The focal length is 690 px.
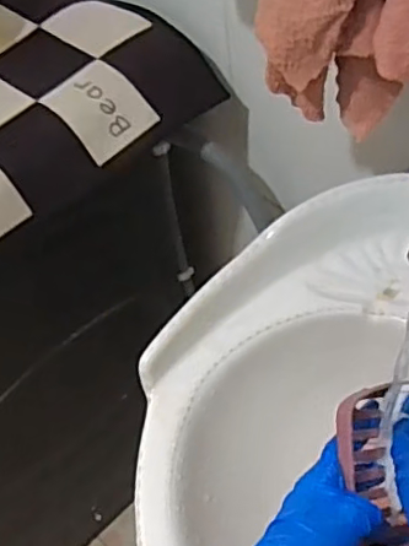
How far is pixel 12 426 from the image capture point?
2.857ft

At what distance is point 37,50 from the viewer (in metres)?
0.766

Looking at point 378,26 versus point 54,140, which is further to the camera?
point 54,140

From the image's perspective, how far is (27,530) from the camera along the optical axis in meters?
1.004

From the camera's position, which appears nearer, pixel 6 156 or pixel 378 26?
pixel 378 26

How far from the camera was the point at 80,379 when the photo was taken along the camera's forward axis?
0.916m

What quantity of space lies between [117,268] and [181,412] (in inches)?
12.93

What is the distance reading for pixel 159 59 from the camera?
0.751m

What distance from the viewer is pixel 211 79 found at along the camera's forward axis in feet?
2.485

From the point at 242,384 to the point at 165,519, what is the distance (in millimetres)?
136

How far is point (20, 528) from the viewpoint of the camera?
0.993 meters

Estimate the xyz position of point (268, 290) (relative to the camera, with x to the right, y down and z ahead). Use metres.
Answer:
(0.057, 0.017, 0.615)

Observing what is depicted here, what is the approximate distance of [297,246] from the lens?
2.038 ft

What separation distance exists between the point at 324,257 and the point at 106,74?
0.942ft

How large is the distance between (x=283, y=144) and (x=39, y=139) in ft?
0.880

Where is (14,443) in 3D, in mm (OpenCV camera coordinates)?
(-248, 225, 890)

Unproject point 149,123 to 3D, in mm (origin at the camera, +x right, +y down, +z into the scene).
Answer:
(-54, -147, 716)

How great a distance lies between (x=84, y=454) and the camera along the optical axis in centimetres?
99.1

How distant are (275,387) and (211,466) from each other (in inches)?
3.55

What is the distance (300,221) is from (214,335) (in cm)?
12.9
